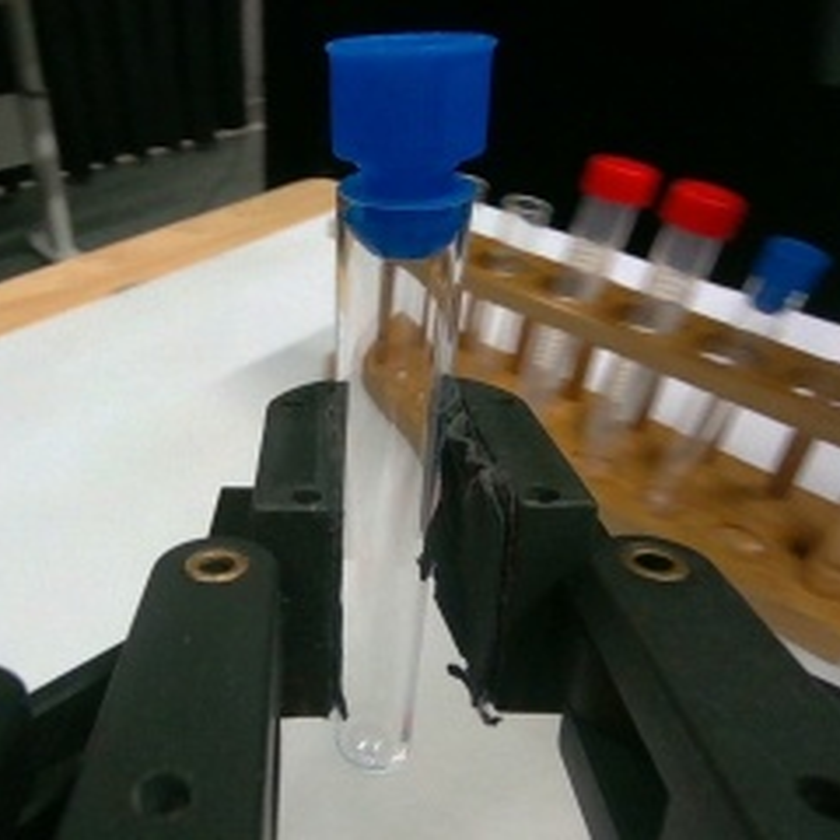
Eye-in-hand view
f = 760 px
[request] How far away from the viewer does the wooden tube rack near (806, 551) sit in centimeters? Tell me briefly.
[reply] It's roughly 27.8 cm from the lens.
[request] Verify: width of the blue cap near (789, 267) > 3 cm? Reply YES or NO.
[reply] NO
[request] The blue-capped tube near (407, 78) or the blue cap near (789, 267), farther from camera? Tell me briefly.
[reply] The blue cap.
